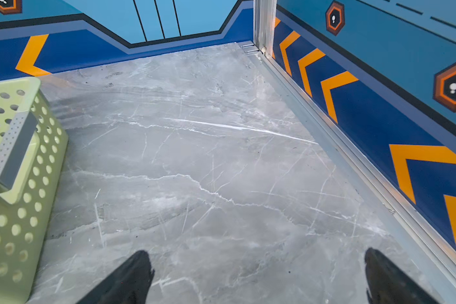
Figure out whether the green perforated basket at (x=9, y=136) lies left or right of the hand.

Left

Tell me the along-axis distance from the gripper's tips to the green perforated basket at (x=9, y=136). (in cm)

Around 10.3 cm

